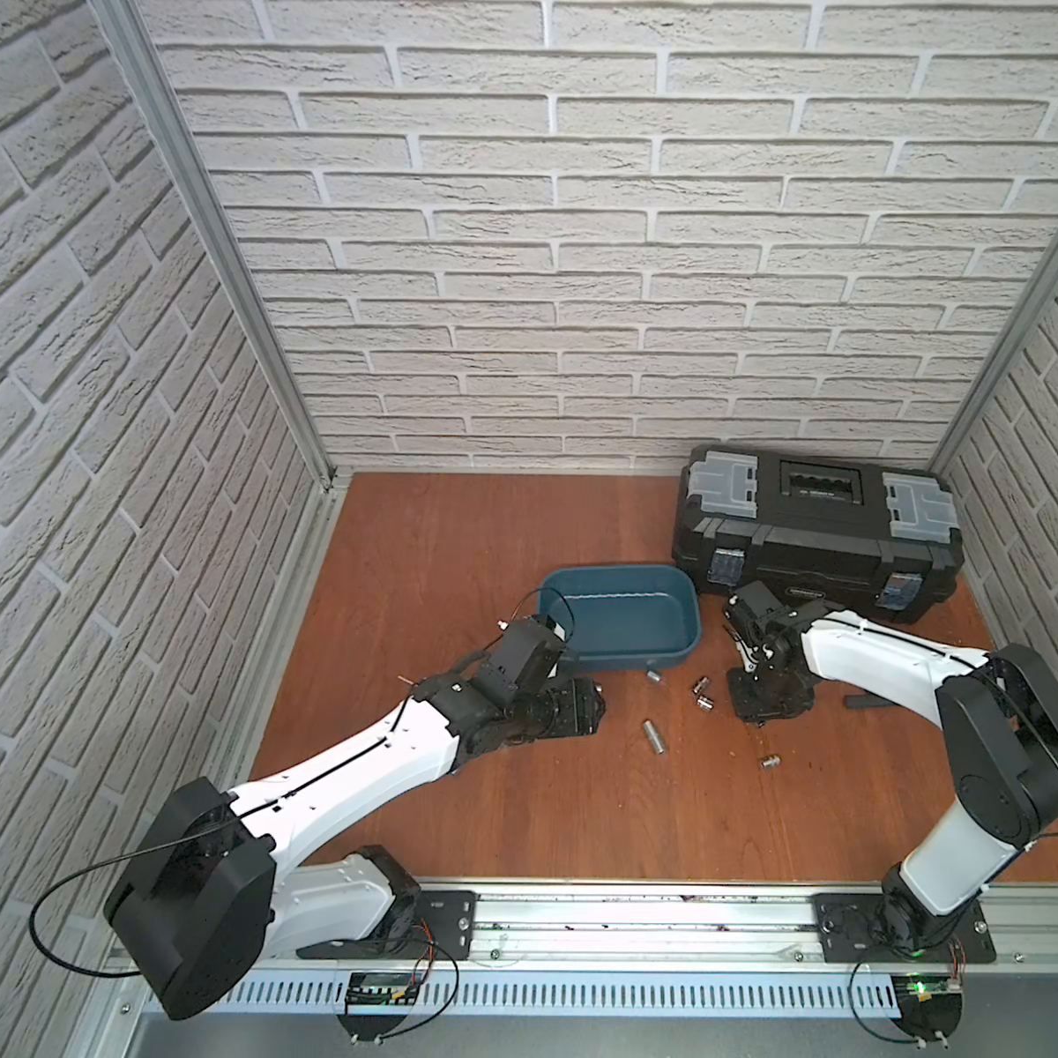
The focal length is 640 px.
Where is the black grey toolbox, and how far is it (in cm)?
(866, 539), 91.6 cm
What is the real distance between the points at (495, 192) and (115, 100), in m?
0.44
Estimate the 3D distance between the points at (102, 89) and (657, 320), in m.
0.73
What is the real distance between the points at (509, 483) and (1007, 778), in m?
0.93
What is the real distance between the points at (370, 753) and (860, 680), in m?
0.45
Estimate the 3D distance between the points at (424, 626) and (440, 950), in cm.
44.9
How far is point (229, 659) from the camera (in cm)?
96.7
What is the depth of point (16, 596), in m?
0.60
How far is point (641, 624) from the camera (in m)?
1.03
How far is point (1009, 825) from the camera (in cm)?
47.6
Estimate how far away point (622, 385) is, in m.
1.12
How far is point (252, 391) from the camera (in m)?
1.02
